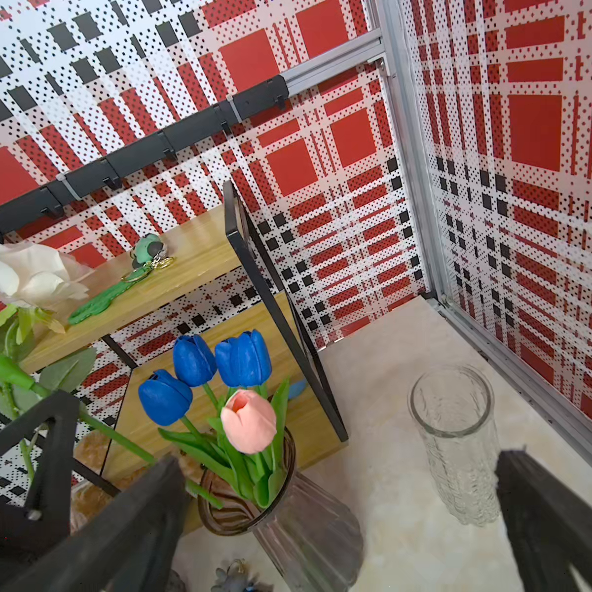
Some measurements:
the pink tulip width (real) (metres): 0.04
